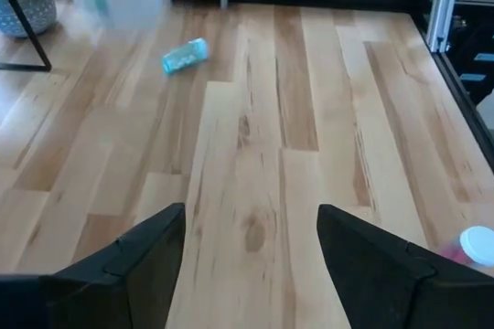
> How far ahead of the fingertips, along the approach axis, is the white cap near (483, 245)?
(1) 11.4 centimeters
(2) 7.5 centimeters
2
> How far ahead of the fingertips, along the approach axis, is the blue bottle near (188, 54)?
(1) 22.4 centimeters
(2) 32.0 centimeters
2
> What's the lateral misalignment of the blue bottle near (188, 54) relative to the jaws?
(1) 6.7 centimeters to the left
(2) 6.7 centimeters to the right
1
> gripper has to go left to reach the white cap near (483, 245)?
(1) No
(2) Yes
1
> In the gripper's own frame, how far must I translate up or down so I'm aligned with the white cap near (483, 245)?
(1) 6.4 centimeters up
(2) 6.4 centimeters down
2
